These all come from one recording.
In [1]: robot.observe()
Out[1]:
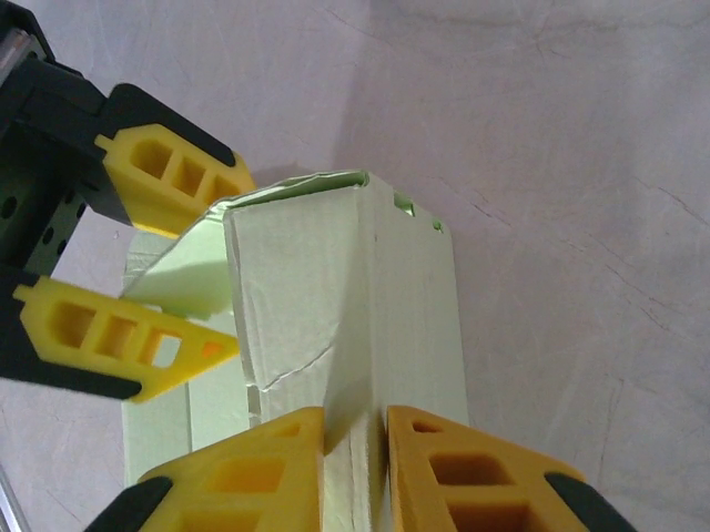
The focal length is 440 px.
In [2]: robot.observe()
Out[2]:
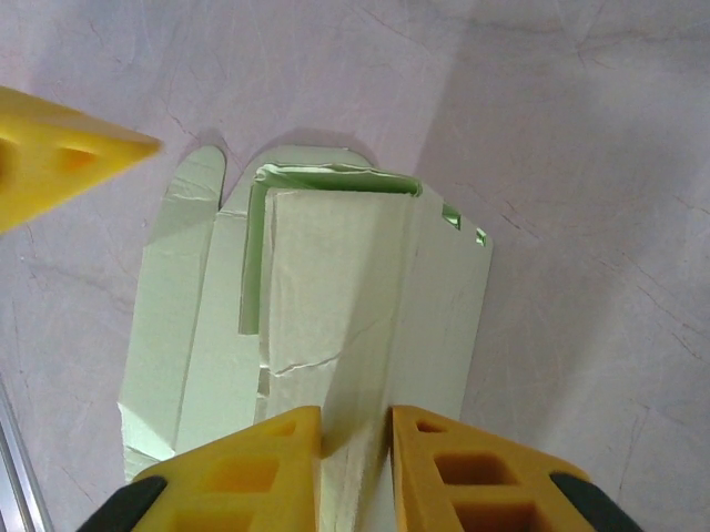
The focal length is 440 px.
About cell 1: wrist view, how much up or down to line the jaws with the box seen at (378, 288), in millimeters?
up: 28
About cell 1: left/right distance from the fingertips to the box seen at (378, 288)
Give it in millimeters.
right: 4
